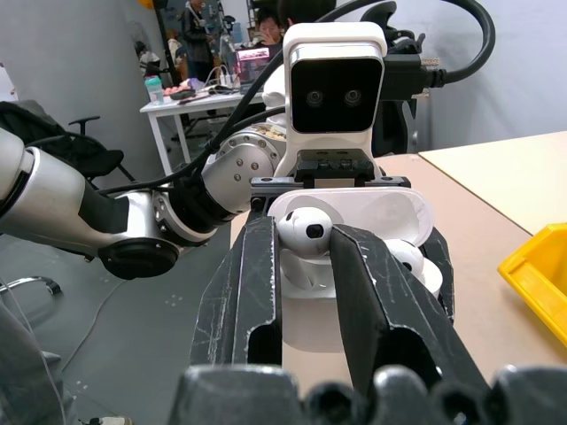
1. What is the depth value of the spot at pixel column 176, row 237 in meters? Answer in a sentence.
In camera coordinates, the spot at pixel column 176, row 237 has a depth of 0.30 m.
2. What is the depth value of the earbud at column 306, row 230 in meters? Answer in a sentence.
In camera coordinates, the earbud at column 306, row 230 has a depth of 0.10 m.
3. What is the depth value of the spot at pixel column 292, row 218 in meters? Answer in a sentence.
In camera coordinates, the spot at pixel column 292, row 218 has a depth of 0.10 m.
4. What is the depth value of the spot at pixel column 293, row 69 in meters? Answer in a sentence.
In camera coordinates, the spot at pixel column 293, row 69 has a depth of 0.14 m.
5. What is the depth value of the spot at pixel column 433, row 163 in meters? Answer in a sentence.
In camera coordinates, the spot at pixel column 433, row 163 has a depth of 0.69 m.
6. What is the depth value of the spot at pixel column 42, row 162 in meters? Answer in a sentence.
In camera coordinates, the spot at pixel column 42, row 162 has a depth of 0.25 m.
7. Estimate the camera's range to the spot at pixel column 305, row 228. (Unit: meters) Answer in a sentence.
The spot at pixel column 305, row 228 lies at roughly 0.10 m from the camera.
